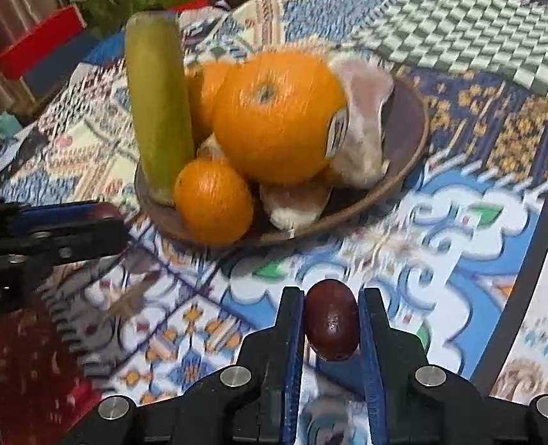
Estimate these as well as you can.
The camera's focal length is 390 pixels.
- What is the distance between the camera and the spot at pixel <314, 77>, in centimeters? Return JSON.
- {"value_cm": 15.6}
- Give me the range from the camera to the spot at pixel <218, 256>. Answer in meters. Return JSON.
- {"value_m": 0.209}
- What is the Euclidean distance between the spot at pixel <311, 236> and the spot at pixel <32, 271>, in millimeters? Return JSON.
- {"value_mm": 128}
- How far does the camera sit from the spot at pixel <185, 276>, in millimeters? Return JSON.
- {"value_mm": 206}
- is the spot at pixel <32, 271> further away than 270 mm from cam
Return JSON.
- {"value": false}
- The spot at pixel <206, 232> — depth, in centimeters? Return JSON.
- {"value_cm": 17.4}
